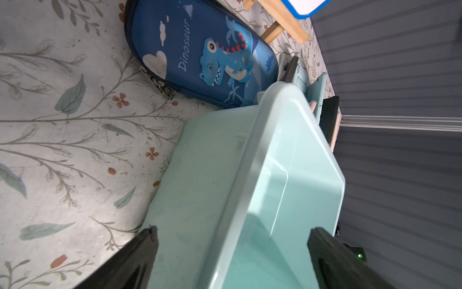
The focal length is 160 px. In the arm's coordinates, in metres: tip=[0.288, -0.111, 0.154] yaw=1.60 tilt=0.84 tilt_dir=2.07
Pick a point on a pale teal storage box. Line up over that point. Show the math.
Pale teal storage box: at (252, 184)
Where the gripper would land: (230, 236)
Gap right in the image ≈ 0.013 m
Gap up in the image ≈ 0.029 m
Image right, in the arm's axes = (cos(yaw), sin(yaw)) = (cos(1.60), sin(1.60)) = (-0.029, 1.000)
Image up, in the arm's axes = (-sin(yaw), cos(yaw)) = (-1.000, -0.029)
Move = gap right × image right + gap up × image up = 0.013 × (-0.029, 1.000) + 0.029 × (-1.000, -0.029) = (-0.029, 0.012) m
Goal = tip + move = (0.288, -0.111) + (-0.029, 0.012) = (0.259, -0.099) m
Length of the move = √((-0.029)² + 0.012²) = 0.031 m
Lined up already (within 0.02 m)? 0.031 ≥ 0.02, so no
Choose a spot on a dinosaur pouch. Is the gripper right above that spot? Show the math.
Dinosaur pouch: at (195, 47)
Where the gripper would land: (230, 236)
Gap right in the image ≈ 0.043 m (as if seen from straight overhead; perspective puts the point's pixel left of the landing spot)
Gap up in the image ≈ 0.138 m
Image right, in the arm's axes = (cos(yaw), sin(yaw)) = (cos(1.60), sin(1.60)) = (-0.029, 1.000)
Image up, in the arm's axes = (-sin(yaw), cos(yaw)) = (-1.000, -0.029)
Move = gap right × image right + gap up × image up = 0.043 × (-0.029, 1.000) + 0.138 × (-1.000, -0.029) = (-0.139, 0.039) m
Goal = tip + move = (0.288, -0.111) + (-0.139, 0.039) = (0.149, -0.072) m
Length of the move = √((-0.139)² + 0.039²) = 0.144 m
Lined up (within 0.02 m)? 0.144 ≥ 0.02, so no
